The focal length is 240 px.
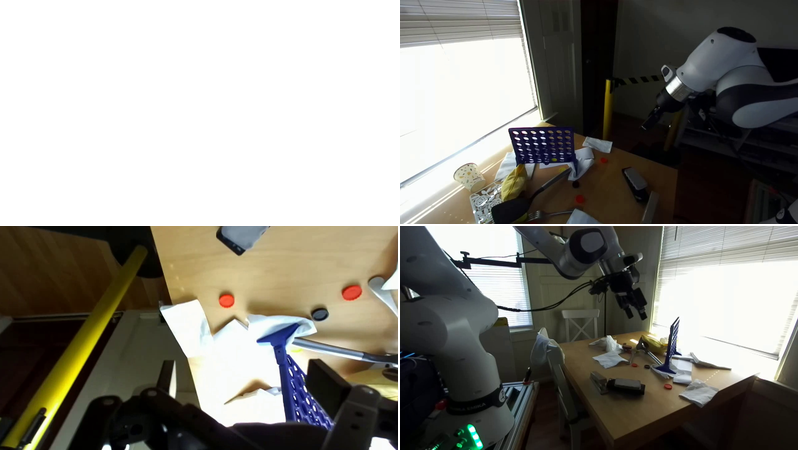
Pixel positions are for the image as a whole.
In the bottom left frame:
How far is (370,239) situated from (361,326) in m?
0.198

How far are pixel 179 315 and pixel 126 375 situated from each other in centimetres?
69.0

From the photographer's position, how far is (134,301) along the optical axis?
145.5cm

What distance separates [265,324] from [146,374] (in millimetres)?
728

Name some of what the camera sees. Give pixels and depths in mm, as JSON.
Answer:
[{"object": "blue gameboard", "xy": [284, 383], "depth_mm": 482}]

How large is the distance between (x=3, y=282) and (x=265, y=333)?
1.607 meters

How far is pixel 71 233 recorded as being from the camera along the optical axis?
1163 millimetres

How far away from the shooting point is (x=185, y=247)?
0.432 m

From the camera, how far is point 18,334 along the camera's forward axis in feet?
5.110

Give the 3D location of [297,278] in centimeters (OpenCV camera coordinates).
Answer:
(18.2, -10.9, 45.4)

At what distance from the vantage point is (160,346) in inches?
49.11

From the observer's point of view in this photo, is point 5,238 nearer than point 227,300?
No

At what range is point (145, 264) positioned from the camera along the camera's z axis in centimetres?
121.4

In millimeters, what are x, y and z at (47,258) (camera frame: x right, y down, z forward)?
(-802, -421, 1286)

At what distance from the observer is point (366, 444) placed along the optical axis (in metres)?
0.076

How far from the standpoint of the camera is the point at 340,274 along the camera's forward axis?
0.439m

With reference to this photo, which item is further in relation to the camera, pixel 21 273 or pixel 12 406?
pixel 21 273

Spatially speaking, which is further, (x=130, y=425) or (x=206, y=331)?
(x=206, y=331)
